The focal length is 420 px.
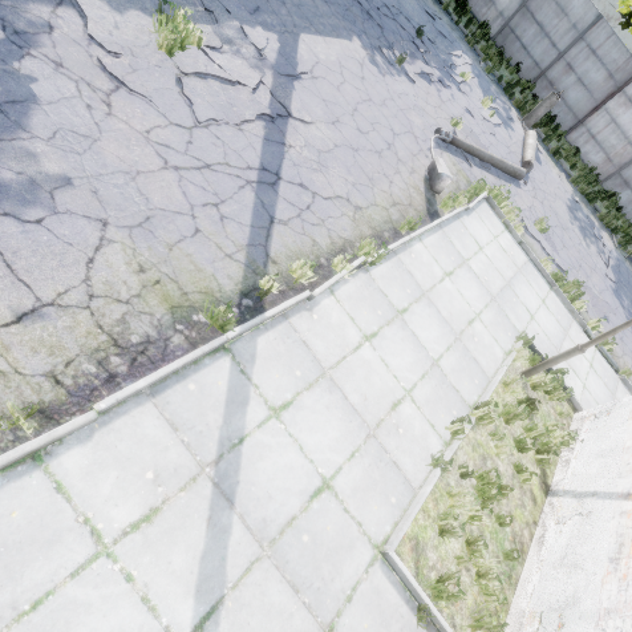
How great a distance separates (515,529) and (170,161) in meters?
7.24

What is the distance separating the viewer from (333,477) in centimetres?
494

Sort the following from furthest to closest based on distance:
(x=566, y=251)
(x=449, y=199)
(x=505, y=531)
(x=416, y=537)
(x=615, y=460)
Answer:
(x=566, y=251), (x=449, y=199), (x=615, y=460), (x=505, y=531), (x=416, y=537)

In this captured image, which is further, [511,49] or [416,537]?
[511,49]

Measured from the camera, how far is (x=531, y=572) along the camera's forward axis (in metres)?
5.58

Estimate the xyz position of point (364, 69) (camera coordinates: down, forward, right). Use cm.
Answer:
(-610, 1074, 127)

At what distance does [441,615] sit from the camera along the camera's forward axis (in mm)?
4783

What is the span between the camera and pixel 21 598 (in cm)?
323

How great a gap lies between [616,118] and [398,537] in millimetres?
21793

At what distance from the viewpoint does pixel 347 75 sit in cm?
1006

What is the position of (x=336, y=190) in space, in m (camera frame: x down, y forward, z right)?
(-2.23, 7.69, 0.41)

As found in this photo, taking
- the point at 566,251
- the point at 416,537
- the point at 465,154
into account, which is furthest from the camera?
the point at 566,251

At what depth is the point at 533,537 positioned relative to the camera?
20.2 feet

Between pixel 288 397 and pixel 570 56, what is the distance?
21914 millimetres

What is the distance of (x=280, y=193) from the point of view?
6851 mm

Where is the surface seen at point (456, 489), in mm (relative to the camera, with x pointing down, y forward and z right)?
(2353, 5508, 1916)

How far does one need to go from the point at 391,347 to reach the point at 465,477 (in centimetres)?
219

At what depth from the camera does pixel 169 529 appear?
3881 millimetres

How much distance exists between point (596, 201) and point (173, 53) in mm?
17039

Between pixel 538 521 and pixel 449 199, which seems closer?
pixel 538 521

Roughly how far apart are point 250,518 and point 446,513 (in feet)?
9.02

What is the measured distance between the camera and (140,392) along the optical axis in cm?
433
